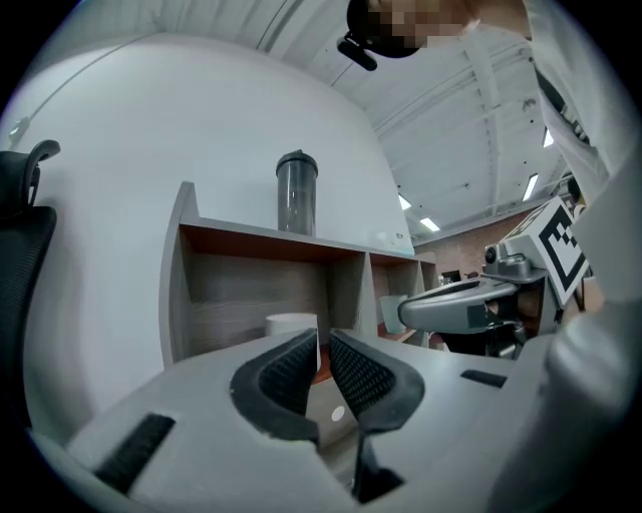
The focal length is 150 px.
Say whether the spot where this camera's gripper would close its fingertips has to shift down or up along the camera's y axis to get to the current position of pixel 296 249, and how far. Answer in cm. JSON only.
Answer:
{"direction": "up", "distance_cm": 6.4}

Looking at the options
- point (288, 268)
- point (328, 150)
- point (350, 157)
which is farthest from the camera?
point (350, 157)

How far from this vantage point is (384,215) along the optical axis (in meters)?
0.677

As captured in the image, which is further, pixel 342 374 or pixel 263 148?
pixel 263 148

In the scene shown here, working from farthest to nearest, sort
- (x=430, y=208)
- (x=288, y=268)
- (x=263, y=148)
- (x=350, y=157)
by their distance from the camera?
(x=430, y=208)
(x=350, y=157)
(x=263, y=148)
(x=288, y=268)

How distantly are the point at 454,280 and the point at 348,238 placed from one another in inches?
182.50

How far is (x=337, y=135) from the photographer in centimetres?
64.0

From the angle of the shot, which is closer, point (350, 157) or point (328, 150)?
point (328, 150)

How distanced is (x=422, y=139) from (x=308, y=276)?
230.9cm

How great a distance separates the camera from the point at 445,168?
1.842 metres

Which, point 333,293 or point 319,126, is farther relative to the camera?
point 319,126

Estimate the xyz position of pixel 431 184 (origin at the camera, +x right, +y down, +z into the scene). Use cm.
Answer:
(200.8, -130.3, 225.8)

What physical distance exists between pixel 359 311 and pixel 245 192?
1.175ft

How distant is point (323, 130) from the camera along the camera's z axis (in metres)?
0.578

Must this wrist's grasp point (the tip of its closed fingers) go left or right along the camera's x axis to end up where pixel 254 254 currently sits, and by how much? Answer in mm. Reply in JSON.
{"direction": "left", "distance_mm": 131}

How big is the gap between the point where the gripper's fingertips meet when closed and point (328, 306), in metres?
0.271

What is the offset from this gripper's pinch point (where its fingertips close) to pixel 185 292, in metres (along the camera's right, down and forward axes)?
(-0.200, -0.003, 0.058)

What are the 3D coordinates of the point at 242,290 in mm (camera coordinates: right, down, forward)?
(-148, 64, 261)

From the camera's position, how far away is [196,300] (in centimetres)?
20.7

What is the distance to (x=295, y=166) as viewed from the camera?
0.262m

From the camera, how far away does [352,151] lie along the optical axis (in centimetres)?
67.5

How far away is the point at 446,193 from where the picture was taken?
2.438 meters

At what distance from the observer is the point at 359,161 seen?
68.8 centimetres

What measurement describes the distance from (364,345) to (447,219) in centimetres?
497.8

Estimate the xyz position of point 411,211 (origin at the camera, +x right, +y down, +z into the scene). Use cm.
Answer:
(213.2, -104.9, 320.8)

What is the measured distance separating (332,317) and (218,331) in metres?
0.249

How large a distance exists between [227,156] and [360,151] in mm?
715
